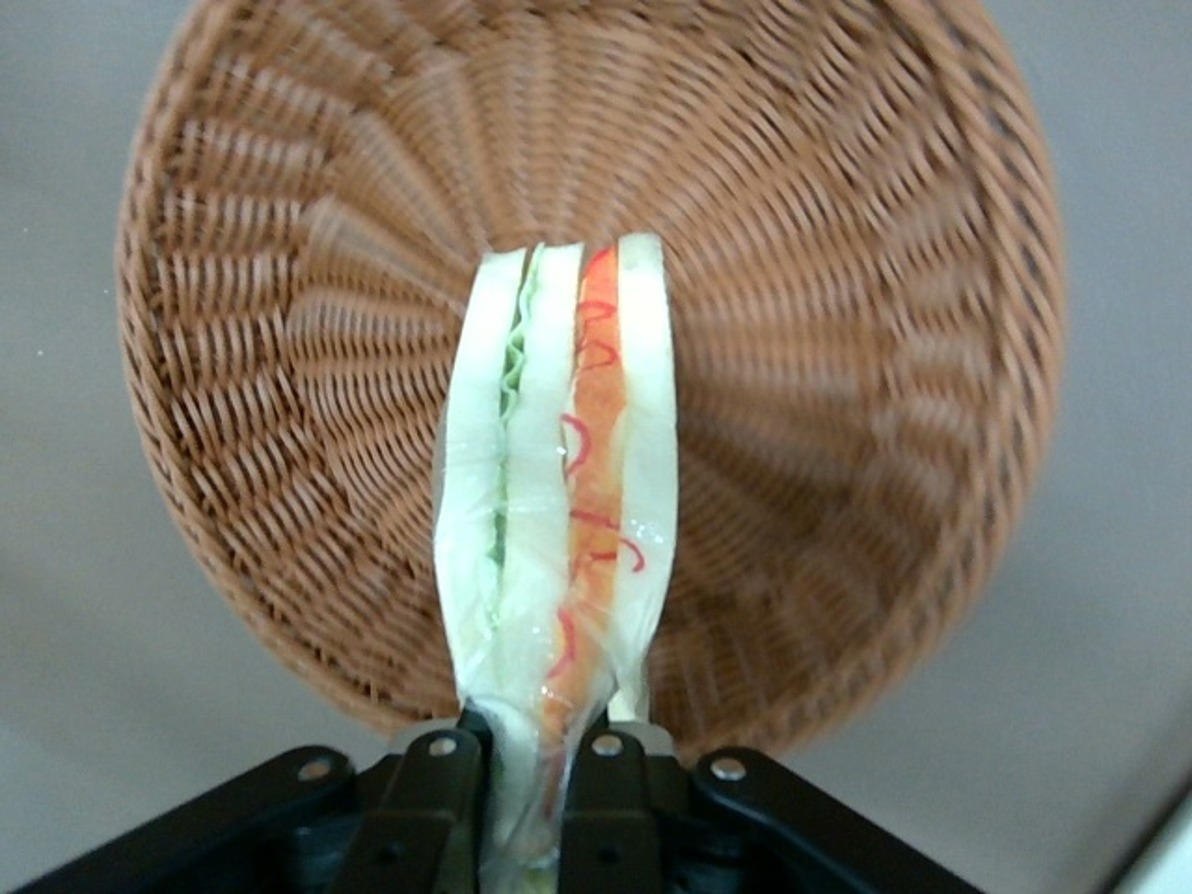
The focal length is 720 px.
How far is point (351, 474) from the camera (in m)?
0.287
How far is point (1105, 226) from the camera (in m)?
0.224
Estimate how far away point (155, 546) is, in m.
0.333
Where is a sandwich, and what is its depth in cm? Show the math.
Pixel: (555, 541)
Edges: (434, 564), (671, 564)
Size in pixels = 671 - 434 = 237 px
True size: about 4.4 cm
Distance from the camera = focal length * true size / size in pixels = 720 * 4.4 / 237 = 13.4 cm
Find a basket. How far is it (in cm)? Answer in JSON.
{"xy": [874, 371], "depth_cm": 23.3}
